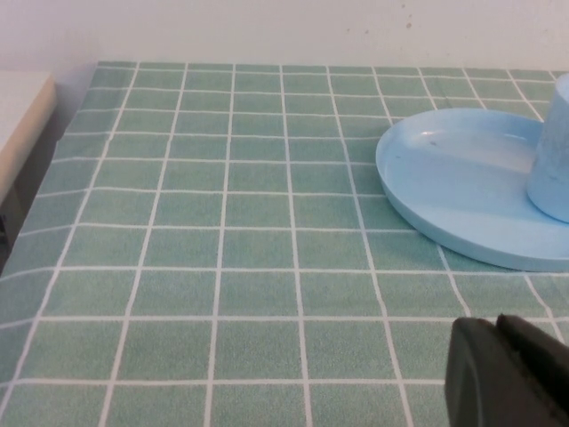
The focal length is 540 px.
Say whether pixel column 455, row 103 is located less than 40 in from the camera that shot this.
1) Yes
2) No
1
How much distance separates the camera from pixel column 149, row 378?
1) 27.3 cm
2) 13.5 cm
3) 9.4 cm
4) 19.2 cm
1
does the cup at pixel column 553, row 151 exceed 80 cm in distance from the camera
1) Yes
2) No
2
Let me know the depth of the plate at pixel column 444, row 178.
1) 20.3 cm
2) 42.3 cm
2
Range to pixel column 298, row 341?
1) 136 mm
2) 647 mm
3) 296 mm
3
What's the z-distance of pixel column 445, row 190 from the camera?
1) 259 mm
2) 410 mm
2
